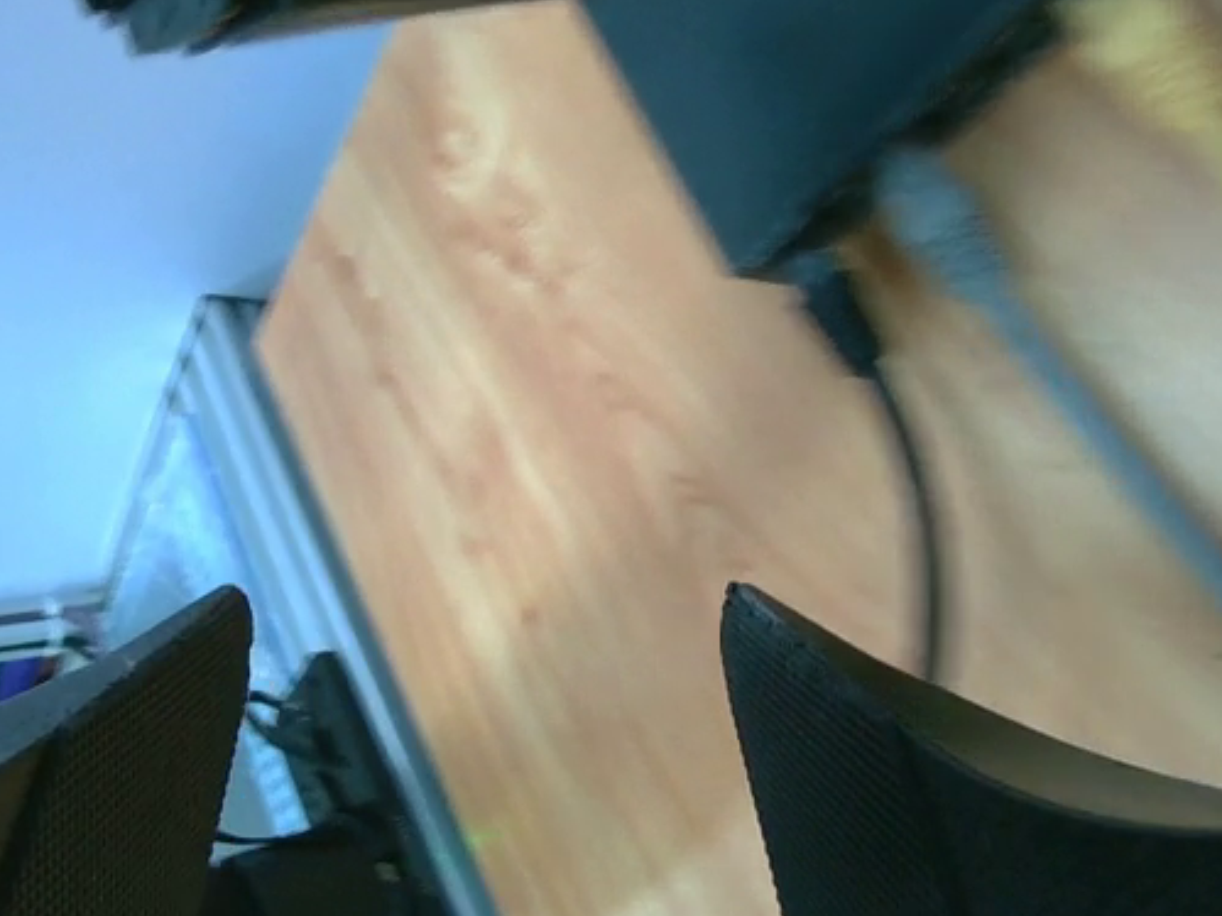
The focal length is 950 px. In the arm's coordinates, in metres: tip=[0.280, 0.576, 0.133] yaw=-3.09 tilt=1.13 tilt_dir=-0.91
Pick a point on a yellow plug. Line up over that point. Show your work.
Yellow plug: pixel (1137, 30)
Spot straight below the gripper: (872, 555)
Error right in the picture: about 0.055 m
Error up in the picture: about 0.101 m
Picture right, in the arm's axes = (cos(yaw), sin(yaw)) = (cos(-3.09), sin(-3.09)) = (-0.999, -0.052)
Picture up, in the arm's axes = (-sin(yaw), cos(yaw)) = (0.052, -0.999)
Move = error right * picture right + error up * picture up = 0.055 * (-0.999, -0.052) + 0.101 * (0.052, -0.999) = (-0.050, -0.104) m
New position = tip + move = (0.280, 0.576) + (-0.050, -0.104) = (0.230, 0.472) m
Distance to move = sqrt((-0.050)^2 + (-0.104)^2) = 0.115 m
Already lined up (within 0.02 m)? 0.115 >= 0.02, so no
